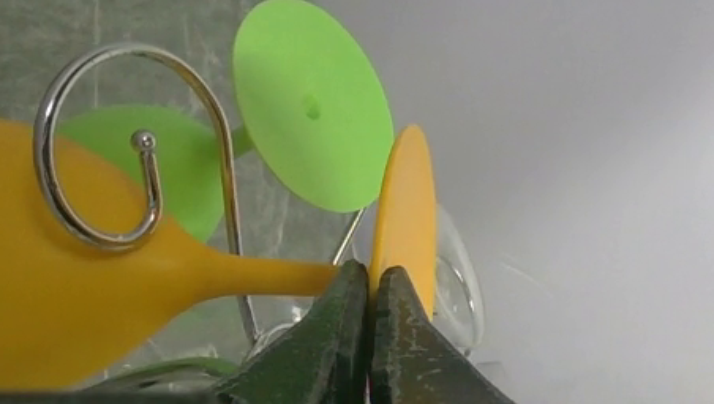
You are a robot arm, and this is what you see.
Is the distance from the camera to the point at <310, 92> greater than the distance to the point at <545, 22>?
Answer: no
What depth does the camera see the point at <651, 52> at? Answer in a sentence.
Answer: The point at <651, 52> appears at a camera distance of 783 millimetres.
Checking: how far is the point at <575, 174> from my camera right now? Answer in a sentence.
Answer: The camera is separated from the point at <575, 174> by 838 millimetres.
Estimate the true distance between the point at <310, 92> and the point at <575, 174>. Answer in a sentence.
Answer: In the real scene, the point at <310, 92> and the point at <575, 174> are separated by 678 millimetres, point to point.
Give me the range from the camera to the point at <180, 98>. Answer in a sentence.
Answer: The depth of the point at <180, 98> is 690 millimetres.
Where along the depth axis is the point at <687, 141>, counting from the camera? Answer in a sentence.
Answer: In camera coordinates, the point at <687, 141> has a depth of 775 millimetres.
